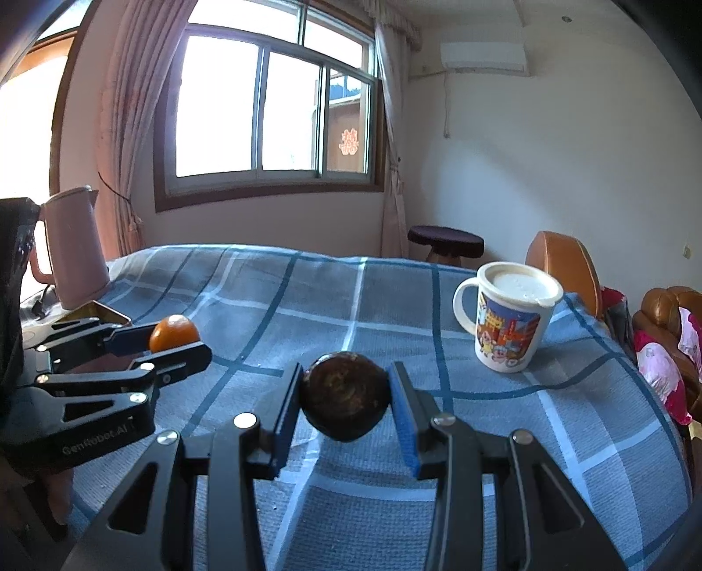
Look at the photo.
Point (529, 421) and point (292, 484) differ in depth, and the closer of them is point (292, 484).
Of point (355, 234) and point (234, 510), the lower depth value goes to point (234, 510).
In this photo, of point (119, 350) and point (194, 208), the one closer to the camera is point (119, 350).
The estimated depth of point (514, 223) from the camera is 73.7 inches.
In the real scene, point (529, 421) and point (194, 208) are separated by 56.0 inches, point to point.
